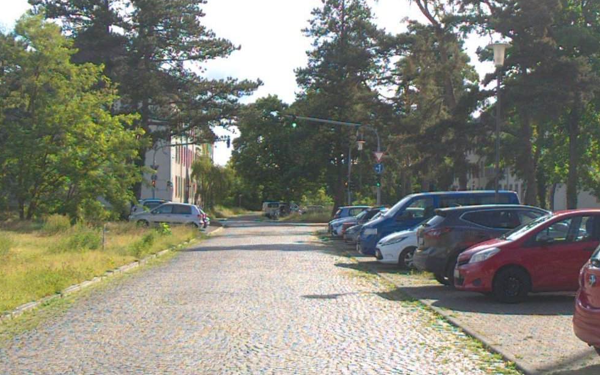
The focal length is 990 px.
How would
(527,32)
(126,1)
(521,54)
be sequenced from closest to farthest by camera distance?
(521,54) < (527,32) < (126,1)

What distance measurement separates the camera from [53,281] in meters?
17.2

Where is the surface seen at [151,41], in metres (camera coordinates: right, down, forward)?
(-9.72, -9.14, 65.38)

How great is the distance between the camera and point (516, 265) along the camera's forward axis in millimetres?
16137

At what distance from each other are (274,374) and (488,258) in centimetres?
829

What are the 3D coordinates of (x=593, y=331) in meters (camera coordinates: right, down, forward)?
(2.78, 1.30, 9.20)

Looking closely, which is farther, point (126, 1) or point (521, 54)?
point (126, 1)

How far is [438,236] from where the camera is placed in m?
18.9

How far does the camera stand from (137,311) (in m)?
14.0

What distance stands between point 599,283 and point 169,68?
65249 mm

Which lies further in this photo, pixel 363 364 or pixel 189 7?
pixel 189 7

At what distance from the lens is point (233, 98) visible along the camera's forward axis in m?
70.7

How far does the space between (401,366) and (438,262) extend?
9.73 metres

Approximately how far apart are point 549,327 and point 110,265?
1232 centimetres

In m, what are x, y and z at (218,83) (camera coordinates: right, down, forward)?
(-6.13, -7.44, 75.09)

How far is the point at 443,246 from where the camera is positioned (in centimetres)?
1883

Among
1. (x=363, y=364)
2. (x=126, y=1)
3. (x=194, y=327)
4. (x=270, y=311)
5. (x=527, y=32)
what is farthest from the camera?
(x=126, y=1)

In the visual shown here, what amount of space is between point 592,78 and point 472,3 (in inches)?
292

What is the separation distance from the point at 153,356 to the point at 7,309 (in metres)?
5.09

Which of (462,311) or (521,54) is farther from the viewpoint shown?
(521,54)

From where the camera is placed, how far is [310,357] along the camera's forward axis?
9712 millimetres

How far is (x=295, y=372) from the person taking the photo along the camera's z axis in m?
8.71

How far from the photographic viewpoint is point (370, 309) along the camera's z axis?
14.5 m
